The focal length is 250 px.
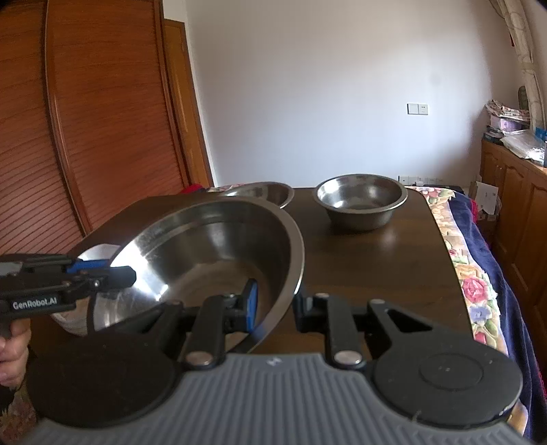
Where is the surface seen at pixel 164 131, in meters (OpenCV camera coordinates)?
(-0.587, -0.496, 1.182)

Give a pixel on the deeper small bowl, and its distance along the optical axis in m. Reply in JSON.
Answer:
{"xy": [361, 202], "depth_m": 0.352}

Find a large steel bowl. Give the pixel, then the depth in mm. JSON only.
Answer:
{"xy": [212, 246], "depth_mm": 196}

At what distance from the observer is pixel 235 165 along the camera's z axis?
7.558ft

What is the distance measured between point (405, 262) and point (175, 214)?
0.221 meters

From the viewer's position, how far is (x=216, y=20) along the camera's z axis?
166.7cm

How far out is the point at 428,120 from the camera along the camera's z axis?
1.509 m

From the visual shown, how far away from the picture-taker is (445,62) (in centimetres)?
123.8

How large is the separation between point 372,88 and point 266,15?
105.6 cm

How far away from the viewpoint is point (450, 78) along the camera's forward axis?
4.201 ft

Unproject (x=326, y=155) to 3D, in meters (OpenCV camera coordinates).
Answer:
(0.404, -0.557, 1.957)

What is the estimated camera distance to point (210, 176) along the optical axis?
2.315 metres

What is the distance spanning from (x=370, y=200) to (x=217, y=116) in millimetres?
2132

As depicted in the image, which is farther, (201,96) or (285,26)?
(201,96)

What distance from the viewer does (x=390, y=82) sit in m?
1.495

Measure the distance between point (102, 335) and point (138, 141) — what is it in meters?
1.223

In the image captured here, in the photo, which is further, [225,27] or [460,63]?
[225,27]

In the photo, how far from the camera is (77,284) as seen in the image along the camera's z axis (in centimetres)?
13.2

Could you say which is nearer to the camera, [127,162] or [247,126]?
[127,162]

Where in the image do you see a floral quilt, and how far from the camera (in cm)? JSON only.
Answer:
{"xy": [479, 274], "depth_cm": 58.7}
